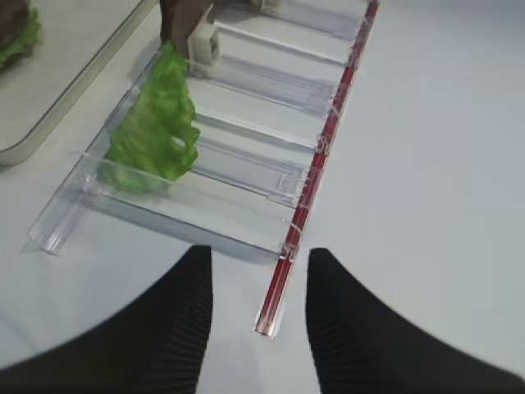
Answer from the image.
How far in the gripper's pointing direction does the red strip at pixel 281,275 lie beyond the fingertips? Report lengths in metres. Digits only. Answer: 0.146
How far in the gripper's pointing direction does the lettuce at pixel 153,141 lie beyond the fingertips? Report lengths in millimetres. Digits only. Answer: 179
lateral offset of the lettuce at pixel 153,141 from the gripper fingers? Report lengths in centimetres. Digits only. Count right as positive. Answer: -7.9
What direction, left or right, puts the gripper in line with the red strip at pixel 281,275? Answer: right
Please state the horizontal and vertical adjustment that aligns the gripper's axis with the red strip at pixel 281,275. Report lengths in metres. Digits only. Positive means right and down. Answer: 0.014, 0.103
